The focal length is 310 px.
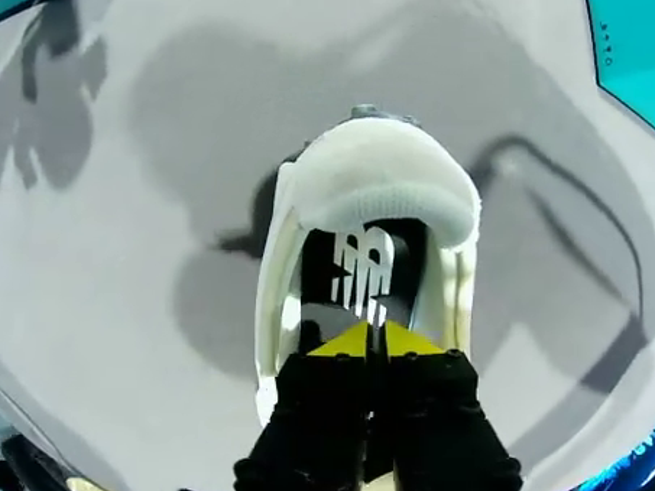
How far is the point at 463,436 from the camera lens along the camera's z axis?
5.6 centimetres

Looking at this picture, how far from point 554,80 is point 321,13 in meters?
0.186

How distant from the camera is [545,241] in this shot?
0.188 m

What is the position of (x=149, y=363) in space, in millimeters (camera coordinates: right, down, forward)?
(-138, 92, 194)

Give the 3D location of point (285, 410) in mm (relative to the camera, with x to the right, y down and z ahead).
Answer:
(-12, 42, 70)

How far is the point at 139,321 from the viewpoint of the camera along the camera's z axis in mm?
188

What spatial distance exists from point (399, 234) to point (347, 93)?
0.302 ft

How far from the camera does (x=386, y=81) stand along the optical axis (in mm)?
165

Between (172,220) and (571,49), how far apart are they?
34.0 centimetres

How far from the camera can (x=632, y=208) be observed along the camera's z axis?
7.40 inches

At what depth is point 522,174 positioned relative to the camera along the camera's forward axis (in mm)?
178

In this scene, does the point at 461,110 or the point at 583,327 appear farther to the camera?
the point at 583,327

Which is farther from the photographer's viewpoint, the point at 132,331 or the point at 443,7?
the point at 132,331

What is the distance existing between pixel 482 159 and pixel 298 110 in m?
0.121

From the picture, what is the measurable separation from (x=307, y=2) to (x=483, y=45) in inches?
4.99

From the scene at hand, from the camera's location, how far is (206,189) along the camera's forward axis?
173 millimetres

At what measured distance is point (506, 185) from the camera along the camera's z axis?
0.179m

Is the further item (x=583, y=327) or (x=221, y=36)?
(x=583, y=327)

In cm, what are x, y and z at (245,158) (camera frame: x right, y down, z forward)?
(-5.0, -5.0, 17.1)

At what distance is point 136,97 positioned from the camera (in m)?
0.160

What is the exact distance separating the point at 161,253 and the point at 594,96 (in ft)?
1.200
